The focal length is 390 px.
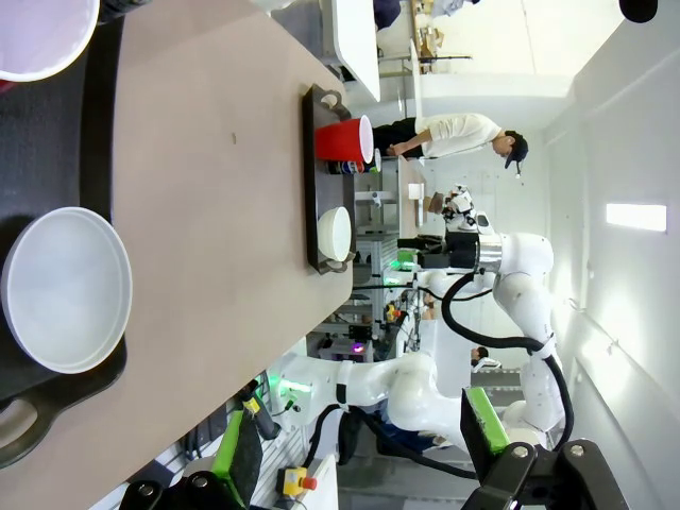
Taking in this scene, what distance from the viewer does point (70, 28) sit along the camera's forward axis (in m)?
0.185

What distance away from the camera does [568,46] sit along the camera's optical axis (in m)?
3.217

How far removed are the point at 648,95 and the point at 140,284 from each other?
138.67 inches

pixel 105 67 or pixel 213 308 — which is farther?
pixel 213 308

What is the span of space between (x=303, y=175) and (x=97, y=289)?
1.733ft

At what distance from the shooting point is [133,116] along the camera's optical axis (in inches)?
12.69

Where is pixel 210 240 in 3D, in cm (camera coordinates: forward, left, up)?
(46.4, 16.1, 2.5)

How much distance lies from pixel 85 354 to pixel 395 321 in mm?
3054

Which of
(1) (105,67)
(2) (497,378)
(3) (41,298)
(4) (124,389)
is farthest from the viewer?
(2) (497,378)

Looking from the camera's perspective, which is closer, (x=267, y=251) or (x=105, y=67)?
(x=105, y=67)

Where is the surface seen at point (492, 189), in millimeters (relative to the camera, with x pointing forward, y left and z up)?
(4619, -1959, 913)

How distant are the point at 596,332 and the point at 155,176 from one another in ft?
13.185

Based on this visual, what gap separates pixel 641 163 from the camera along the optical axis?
2.429m

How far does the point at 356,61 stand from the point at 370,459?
14.622 ft

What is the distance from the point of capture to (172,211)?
392mm

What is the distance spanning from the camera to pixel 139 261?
1.143 feet

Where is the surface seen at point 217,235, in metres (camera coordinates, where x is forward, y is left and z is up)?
(0.476, 0.156, 0.033)

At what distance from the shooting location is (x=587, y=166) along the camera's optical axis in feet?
11.222

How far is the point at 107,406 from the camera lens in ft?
0.973

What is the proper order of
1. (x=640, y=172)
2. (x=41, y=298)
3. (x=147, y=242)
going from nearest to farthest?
(x=41, y=298), (x=147, y=242), (x=640, y=172)

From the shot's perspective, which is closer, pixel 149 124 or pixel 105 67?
pixel 105 67

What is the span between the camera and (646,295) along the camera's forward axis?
239.4 centimetres

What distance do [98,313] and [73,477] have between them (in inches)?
6.19
